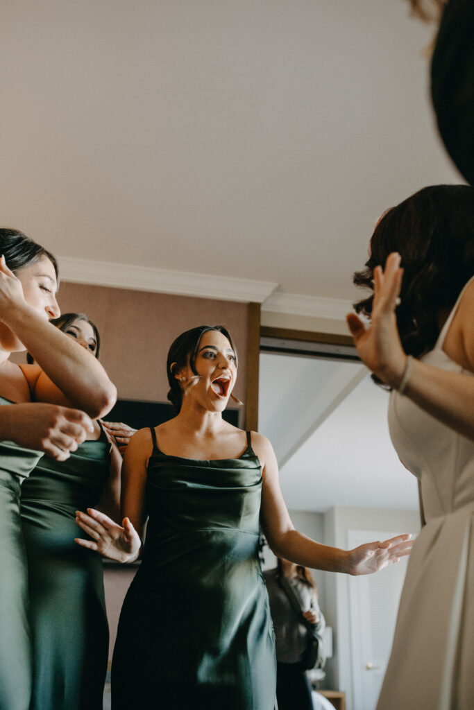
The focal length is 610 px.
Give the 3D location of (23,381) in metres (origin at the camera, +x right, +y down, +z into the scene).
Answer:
(-0.48, 0.06, 1.35)

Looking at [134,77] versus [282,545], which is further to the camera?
[134,77]

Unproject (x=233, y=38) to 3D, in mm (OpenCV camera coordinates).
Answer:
(-14, -1239, 2371)

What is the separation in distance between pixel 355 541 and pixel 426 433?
8.72 metres

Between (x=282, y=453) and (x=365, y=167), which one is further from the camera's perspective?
(x=282, y=453)

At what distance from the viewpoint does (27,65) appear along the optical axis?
2551 mm

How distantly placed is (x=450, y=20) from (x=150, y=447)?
54.2 inches

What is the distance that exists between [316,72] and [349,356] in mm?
2313

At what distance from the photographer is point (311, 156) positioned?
117 inches

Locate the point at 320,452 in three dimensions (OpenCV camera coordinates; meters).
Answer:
(0.99, 1.14, 7.11)

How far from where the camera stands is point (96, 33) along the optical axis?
237 centimetres

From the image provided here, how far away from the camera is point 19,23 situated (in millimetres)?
2348

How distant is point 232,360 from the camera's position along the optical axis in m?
1.93

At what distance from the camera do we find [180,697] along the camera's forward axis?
140cm

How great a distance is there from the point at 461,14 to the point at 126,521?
1.24m

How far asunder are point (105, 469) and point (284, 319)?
107 inches

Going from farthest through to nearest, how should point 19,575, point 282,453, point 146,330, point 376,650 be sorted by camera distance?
point 376,650, point 282,453, point 146,330, point 19,575

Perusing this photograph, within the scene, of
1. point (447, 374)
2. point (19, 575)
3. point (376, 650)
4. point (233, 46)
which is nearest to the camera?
point (447, 374)

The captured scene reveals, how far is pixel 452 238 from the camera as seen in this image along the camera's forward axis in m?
1.14

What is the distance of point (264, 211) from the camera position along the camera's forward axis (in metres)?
3.37

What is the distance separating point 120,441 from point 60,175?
1824 millimetres

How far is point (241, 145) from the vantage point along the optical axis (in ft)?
9.58
